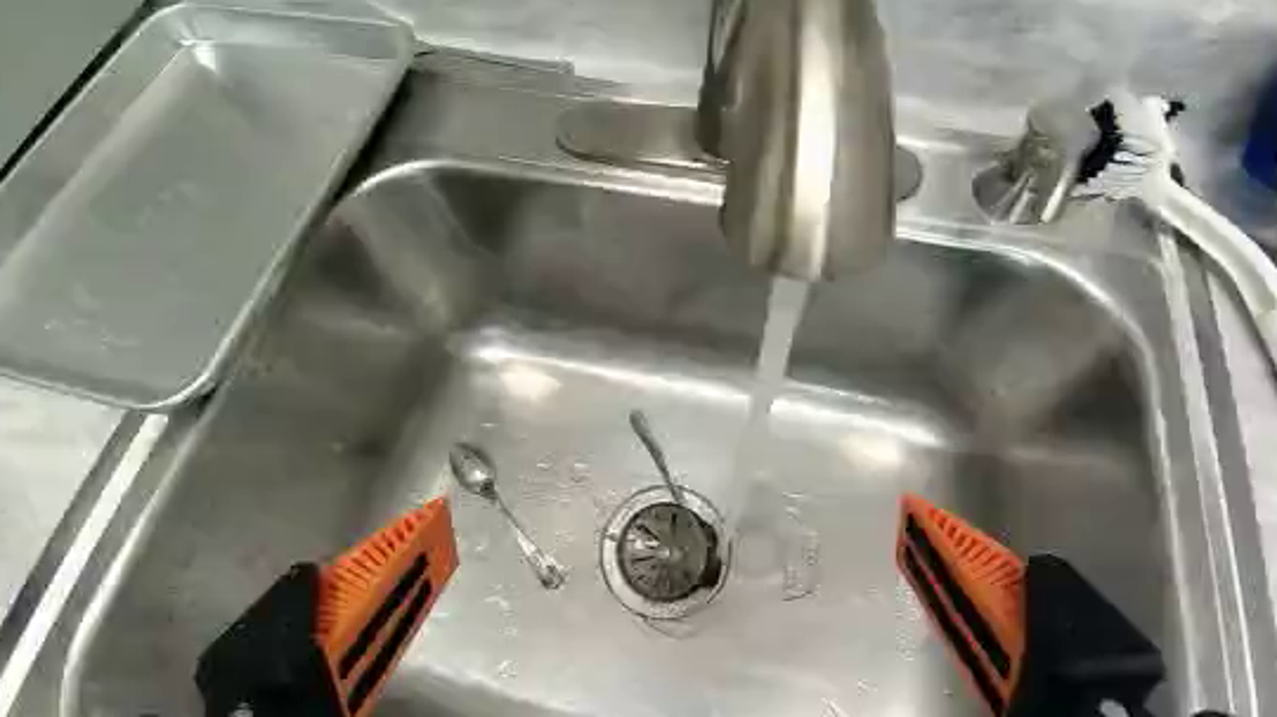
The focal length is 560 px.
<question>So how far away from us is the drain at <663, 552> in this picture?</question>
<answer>500 mm</answer>
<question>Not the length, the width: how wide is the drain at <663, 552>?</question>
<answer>106 mm</answer>
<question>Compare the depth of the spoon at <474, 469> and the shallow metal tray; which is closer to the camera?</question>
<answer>the shallow metal tray</answer>
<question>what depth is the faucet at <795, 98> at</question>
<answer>152 mm</answer>
